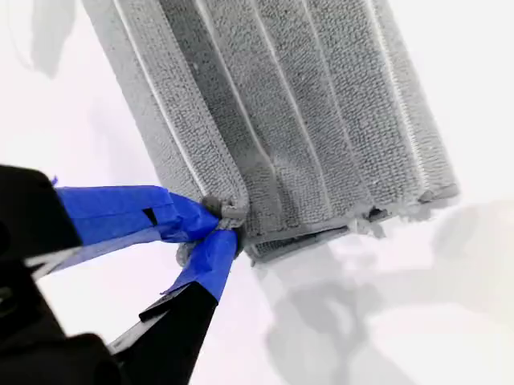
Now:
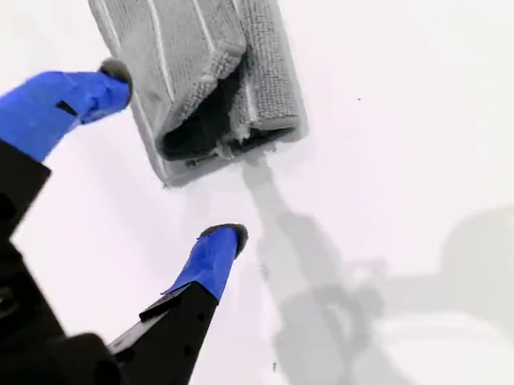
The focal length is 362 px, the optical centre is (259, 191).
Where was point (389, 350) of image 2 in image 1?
out of view
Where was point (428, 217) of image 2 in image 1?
out of view
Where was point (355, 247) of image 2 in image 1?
out of view
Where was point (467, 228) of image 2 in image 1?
out of view
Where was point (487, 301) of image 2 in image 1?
out of view
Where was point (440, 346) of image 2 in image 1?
out of view
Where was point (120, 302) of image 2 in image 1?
out of view
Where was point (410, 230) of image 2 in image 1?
out of view
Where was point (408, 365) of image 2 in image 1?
out of view
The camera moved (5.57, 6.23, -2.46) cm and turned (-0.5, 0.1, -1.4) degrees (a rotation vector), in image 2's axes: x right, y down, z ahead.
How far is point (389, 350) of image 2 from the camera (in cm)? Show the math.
Match in image 1: out of view, so can't triangulate
Depth by eye ~ 16.7 cm
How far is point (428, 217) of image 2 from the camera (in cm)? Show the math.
Match in image 1: out of view, so can't triangulate
Depth by eye ~ 15.0 cm
